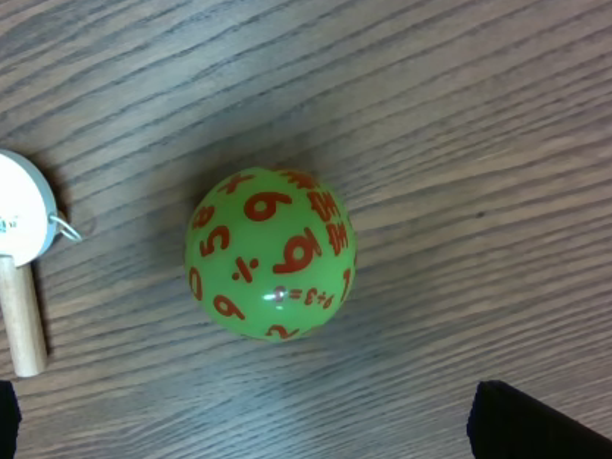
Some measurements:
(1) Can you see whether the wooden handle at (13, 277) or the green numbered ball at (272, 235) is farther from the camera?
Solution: the wooden handle
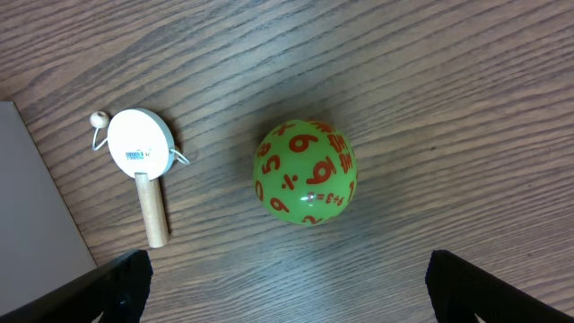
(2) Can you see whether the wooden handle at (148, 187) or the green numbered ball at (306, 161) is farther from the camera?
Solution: the wooden handle
